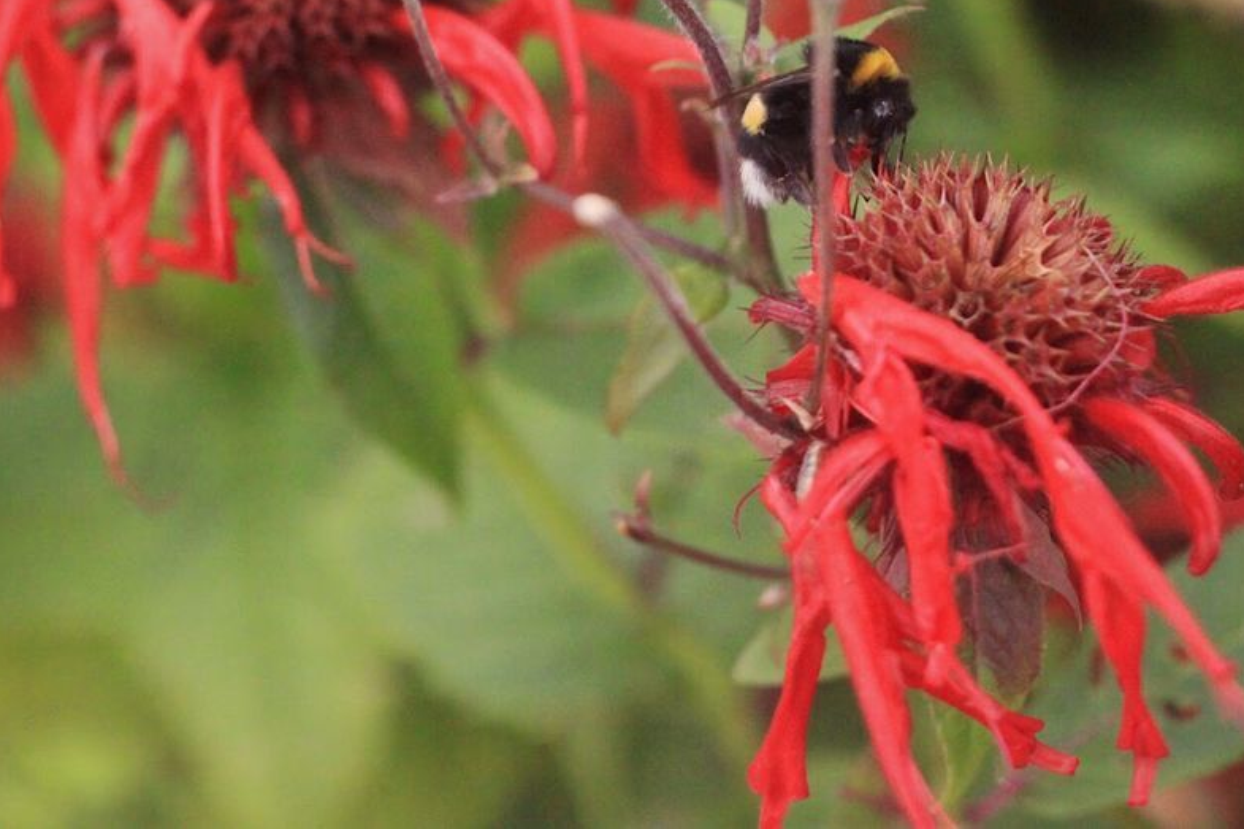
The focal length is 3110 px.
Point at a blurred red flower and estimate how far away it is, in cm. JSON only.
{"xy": [284, 19], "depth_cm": 27.4}
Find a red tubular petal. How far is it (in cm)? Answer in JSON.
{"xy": [1062, 482], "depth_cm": 20.0}
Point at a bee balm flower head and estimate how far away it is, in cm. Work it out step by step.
Pixel: (994, 462)
Edge pixels: (902, 809), (1067, 200)
Size in pixels = sqrt((1067 - 902)^2 + (809 - 200)^2) = 631 px
Actual size ≈ 4.3 cm
Depth = focal length * actual size / size in pixels = 3110 * 4.3 / 631 = 21.2 cm
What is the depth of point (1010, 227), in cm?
22.3
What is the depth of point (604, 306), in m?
0.294
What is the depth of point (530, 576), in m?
0.334
